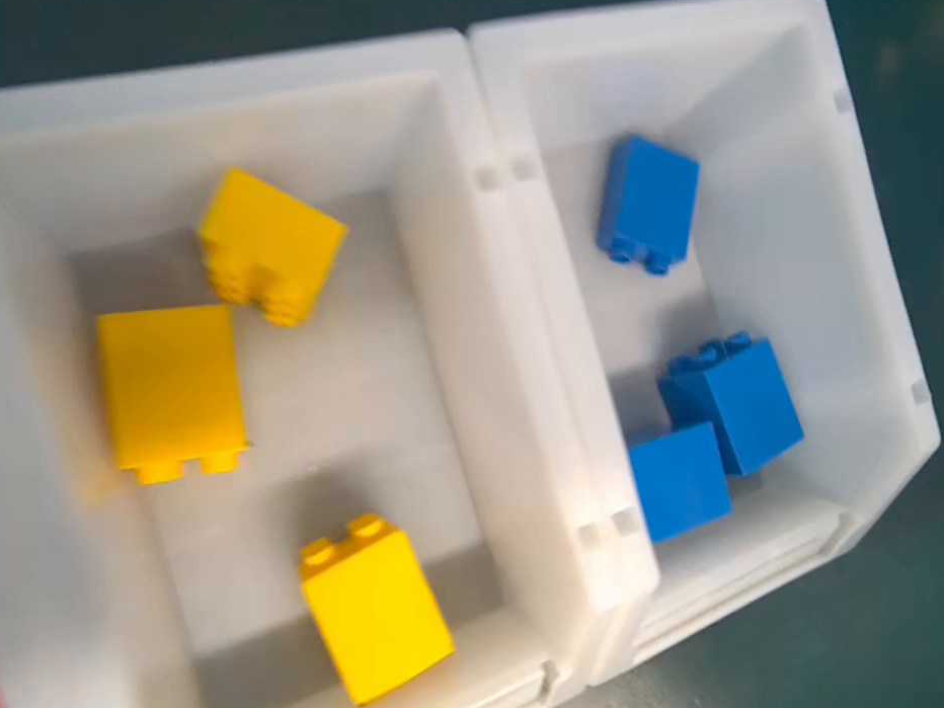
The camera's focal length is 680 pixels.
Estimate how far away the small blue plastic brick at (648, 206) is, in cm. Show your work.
True span ≈ 4.2 cm
Edge pixels: (640, 260), (658, 145)
Span in pixels = √((658 - 640)² + (260 - 145)²) = 116 px
Distance = focal length · true span / span in pixels = 680 · 4.2 / 116 = 24.6 cm
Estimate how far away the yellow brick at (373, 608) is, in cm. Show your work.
True span ≈ 4.3 cm
Edge pixels: (343, 540), (407, 681)
Span in pixels = √((407 - 343)² + (681 - 540)²) = 155 px
Distance = focal length · true span / span in pixels = 680 · 4.3 / 155 = 18.9 cm
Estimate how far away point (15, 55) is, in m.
0.206
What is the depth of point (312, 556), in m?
0.197
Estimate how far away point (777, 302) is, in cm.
24.8
